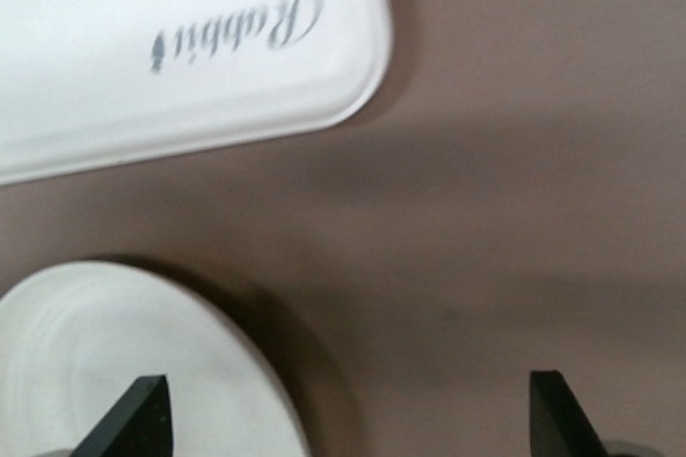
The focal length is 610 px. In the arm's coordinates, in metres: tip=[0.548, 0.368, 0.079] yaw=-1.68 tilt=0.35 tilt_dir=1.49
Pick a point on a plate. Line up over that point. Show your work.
Plate: at (81, 328)
Spot straight below the gripper: (432, 289)
Gap right in the picture ≈ -0.171 m
Gap up in the picture ≈ -0.035 m
Picture right, in the arm's axes = (cos(yaw), sin(yaw)) = (cos(-1.68), sin(-1.68)) = (-0.109, -0.994)
Picture up, in the arm's axes = (-sin(yaw), cos(yaw)) = (0.994, -0.109)
Move = gap right · picture right + gap up · picture up = -0.171 · (-0.109, -0.994) + (-0.035) · (0.994, -0.109) = (-0.016, 0.174) m
New position = tip + move = (0.548, 0.368) + (-0.016, 0.174) = (0.532, 0.542) m
Distance to move = √((-0.016)² + 0.174²) = 0.175 m
Lined up already (within 0.02 m)? 0.175 ≥ 0.02, so no
